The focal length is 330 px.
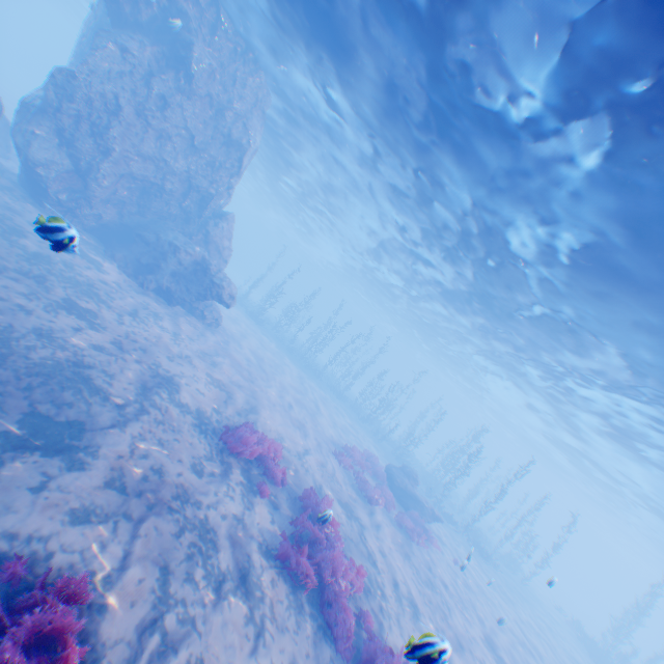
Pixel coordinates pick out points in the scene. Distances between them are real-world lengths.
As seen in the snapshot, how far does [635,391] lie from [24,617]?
22.0 metres

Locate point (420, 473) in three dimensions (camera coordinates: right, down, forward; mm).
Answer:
(9552, 15250, 35750)

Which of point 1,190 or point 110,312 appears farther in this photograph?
point 1,190

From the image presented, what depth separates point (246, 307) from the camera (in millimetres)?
36625

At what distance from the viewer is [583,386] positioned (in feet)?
65.9

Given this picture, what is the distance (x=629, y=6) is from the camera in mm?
5973

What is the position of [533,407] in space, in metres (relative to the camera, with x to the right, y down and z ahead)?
(19.54, 7.29, 32.16)

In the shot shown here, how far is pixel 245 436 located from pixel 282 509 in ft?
7.93

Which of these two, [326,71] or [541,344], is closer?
[326,71]

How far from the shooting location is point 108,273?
14.4 m

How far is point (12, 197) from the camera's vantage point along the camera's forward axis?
13273 millimetres

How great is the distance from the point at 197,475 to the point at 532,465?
78660mm

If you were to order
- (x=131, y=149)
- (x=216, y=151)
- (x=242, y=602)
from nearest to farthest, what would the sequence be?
(x=242, y=602), (x=131, y=149), (x=216, y=151)

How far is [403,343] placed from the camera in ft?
223

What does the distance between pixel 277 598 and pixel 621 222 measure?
513 inches

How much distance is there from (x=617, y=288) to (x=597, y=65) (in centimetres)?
761

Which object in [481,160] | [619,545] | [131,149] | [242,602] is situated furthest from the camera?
[619,545]

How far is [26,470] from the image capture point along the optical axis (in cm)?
547

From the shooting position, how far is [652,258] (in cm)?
970

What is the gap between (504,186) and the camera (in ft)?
38.5

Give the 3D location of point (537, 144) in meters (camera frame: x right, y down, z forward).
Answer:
(5.89, -5.36, 9.50)

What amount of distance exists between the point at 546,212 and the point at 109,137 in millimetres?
17994

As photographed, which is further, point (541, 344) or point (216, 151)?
point (541, 344)
